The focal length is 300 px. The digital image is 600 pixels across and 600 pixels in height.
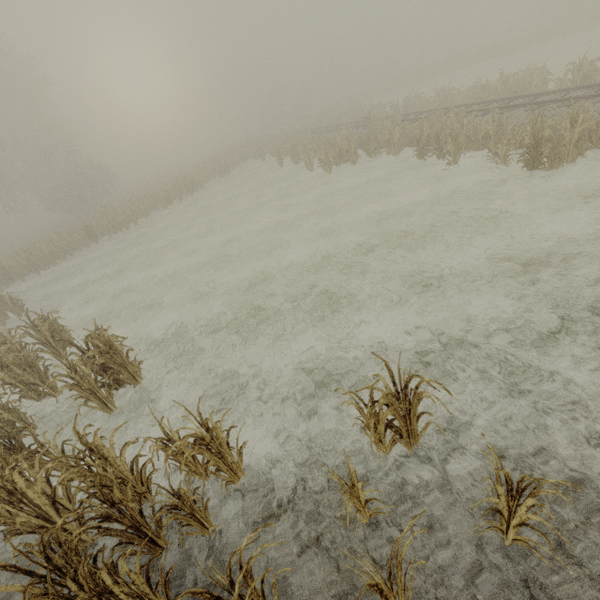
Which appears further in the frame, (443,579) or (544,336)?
(544,336)

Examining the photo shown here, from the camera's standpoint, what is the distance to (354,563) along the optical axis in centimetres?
345

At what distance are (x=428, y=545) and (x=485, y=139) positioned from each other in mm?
14694

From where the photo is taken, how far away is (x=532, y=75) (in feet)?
51.2

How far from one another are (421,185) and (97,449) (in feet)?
44.9

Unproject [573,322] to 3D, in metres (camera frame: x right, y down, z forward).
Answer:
(4.69, 0.38, 5.14)

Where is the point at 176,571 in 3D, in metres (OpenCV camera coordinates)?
(-1.62, 3.57, 3.95)

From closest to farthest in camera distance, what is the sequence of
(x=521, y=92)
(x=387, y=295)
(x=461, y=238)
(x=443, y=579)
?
(x=443, y=579), (x=387, y=295), (x=461, y=238), (x=521, y=92)

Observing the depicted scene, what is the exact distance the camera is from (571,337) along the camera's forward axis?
4.91 m

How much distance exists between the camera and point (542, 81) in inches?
634

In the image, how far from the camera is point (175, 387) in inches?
279

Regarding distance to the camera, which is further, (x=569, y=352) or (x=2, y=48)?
(x=2, y=48)

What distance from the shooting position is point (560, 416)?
158 inches

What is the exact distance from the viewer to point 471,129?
1279 centimetres

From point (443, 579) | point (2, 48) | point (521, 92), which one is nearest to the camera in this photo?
point (443, 579)

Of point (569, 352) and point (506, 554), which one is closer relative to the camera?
point (506, 554)

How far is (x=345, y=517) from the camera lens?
3855 millimetres

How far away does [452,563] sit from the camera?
3193 mm

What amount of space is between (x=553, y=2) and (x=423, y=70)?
1608 centimetres

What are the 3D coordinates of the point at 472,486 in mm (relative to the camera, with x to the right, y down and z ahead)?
(2134, 2296, 3701)

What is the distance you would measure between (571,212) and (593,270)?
282cm
